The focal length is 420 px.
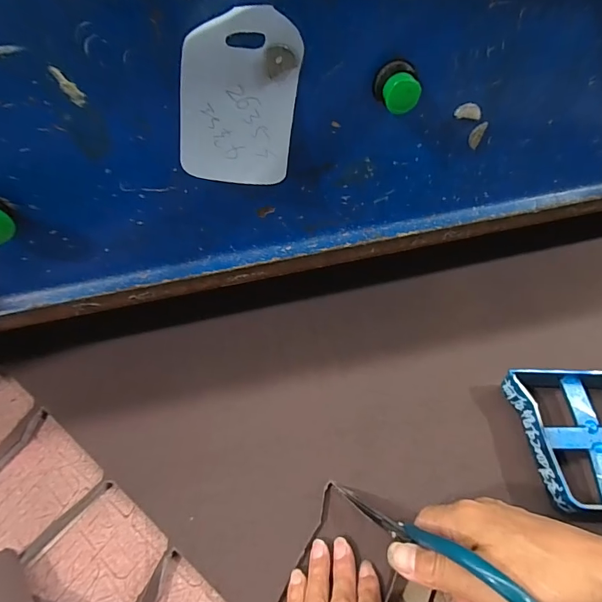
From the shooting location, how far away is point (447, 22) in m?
0.26

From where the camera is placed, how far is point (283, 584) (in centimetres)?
33.7

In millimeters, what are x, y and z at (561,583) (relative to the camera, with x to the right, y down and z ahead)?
(142, 153, 227)

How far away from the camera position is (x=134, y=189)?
0.32 m

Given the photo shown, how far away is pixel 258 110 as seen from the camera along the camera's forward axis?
0.915ft

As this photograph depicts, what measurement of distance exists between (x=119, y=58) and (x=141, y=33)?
2.1 cm

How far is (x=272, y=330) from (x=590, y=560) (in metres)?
0.32

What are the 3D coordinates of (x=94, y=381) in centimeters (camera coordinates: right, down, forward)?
(-20.7, 8.0, 43.7)

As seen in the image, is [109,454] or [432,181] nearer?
[432,181]

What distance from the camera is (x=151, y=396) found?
42.2 cm

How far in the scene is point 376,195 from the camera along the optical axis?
14.33 inches

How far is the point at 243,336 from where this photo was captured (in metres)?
0.45

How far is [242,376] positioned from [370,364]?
132mm

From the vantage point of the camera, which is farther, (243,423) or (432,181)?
(243,423)

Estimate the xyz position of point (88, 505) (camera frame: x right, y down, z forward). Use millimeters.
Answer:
(-184, 177, 384)

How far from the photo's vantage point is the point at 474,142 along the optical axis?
1.090ft

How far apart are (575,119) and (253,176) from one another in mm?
278

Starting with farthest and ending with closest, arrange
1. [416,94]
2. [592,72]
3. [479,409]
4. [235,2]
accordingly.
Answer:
[479,409]
[592,72]
[416,94]
[235,2]

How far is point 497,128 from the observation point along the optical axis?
0.33m

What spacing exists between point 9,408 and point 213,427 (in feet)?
0.70

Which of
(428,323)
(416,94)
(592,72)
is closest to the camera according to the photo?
(416,94)

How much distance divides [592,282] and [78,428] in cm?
57.6
